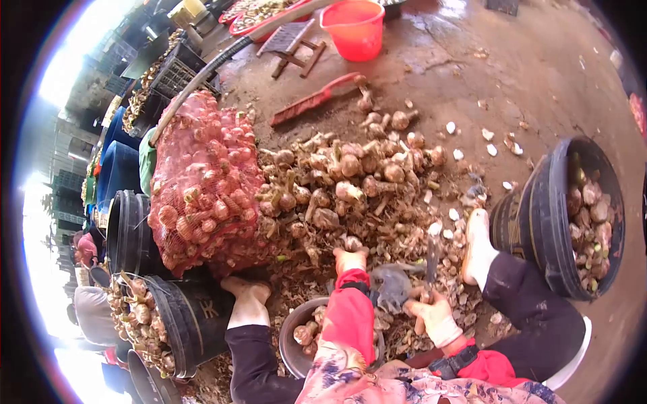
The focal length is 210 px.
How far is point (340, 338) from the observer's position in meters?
0.327

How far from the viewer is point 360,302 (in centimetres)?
40.1

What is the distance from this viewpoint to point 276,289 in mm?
712

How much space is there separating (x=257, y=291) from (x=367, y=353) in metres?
0.484

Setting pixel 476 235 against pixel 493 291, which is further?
pixel 476 235

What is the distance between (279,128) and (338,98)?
285 millimetres

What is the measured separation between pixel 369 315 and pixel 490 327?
0.523m

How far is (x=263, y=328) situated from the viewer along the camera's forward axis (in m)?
0.542

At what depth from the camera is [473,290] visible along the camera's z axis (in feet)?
1.827

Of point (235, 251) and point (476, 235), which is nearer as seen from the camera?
point (476, 235)

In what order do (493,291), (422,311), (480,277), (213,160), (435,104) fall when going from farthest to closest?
(435,104) > (213,160) > (480,277) > (493,291) > (422,311)

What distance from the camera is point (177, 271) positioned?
513 millimetres

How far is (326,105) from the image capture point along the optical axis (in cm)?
79.9

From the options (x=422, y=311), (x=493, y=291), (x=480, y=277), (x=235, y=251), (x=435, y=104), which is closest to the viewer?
(x=422, y=311)

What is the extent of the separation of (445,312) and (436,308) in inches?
0.81

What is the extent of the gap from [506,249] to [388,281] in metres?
0.353

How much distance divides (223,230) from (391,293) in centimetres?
50.9

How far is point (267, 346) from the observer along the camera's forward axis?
0.482m

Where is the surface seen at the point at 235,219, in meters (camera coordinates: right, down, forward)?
(-0.300, 0.033, 0.529)

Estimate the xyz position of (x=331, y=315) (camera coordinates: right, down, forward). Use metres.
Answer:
(-0.023, 0.208, 0.367)

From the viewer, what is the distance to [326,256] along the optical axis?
0.677 m

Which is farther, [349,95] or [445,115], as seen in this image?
[349,95]

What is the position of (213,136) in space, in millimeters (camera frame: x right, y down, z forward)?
(-426, -236, 564)
